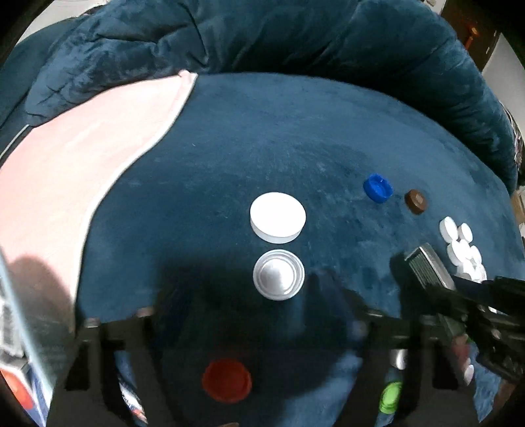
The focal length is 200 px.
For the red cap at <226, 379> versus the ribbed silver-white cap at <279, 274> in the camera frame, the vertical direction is down.
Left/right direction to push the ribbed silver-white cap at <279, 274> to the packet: right.
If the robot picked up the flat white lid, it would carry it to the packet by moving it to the right in the frame.
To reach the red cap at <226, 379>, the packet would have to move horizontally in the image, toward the left.
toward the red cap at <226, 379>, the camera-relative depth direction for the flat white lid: closer
